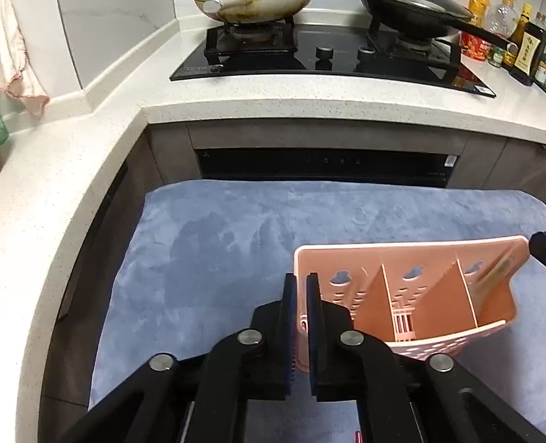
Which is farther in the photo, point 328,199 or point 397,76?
point 397,76

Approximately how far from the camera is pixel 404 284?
0.688ft

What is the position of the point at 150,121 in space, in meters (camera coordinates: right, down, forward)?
(-0.242, -0.190, 0.503)

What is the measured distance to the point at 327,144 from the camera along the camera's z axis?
54.6 centimetres

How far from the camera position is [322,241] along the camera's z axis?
1.141ft

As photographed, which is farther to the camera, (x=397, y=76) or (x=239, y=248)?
(x=397, y=76)

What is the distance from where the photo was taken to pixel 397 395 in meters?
0.054

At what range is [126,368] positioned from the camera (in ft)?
0.853

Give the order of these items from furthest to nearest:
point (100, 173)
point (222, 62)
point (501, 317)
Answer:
point (222, 62) > point (100, 173) > point (501, 317)

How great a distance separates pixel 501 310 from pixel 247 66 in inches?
23.85

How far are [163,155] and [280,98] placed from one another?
0.957 ft

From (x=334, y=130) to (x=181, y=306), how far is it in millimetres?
409

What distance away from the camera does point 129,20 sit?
545 mm

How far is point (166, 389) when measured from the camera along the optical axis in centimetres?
6.1

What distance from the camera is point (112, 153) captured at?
1.316 ft

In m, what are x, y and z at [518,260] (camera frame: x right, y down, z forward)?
(0.201, 0.036, 0.173)

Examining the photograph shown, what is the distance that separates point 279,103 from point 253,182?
0.528ft

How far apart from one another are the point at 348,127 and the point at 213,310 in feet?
1.324

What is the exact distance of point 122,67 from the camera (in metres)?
0.558

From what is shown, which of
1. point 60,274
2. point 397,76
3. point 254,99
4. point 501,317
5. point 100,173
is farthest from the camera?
point 397,76

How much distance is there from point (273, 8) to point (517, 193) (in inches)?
24.56

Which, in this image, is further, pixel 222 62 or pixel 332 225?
pixel 222 62

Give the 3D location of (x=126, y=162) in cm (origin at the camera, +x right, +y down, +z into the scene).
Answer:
(-26.1, -10.0, 45.5)
